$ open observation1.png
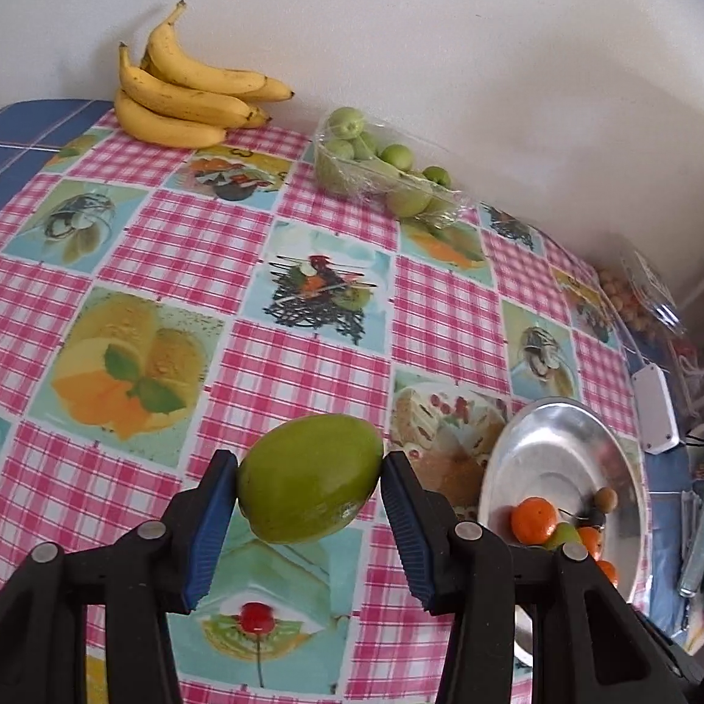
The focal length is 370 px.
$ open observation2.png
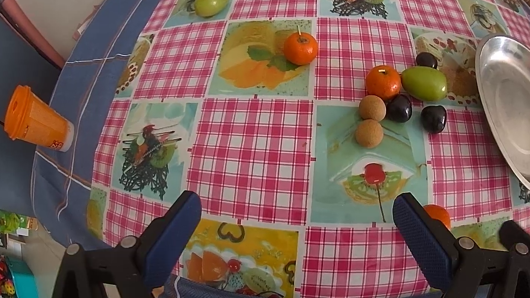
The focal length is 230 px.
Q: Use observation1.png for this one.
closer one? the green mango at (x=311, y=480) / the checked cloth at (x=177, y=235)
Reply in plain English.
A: Out of the green mango at (x=311, y=480) and the checked cloth at (x=177, y=235), closest to the camera is the green mango.
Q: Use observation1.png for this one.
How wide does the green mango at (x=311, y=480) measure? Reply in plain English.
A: The green mango at (x=311, y=480) is roughly 1.7 in across.
